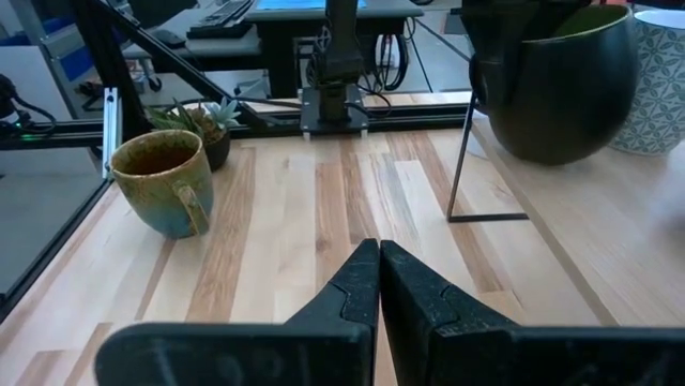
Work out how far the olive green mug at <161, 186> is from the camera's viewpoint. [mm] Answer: Approx. 388 mm
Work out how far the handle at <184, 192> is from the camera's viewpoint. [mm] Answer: Approx. 386 mm
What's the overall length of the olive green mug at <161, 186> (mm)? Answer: Approx. 143 mm
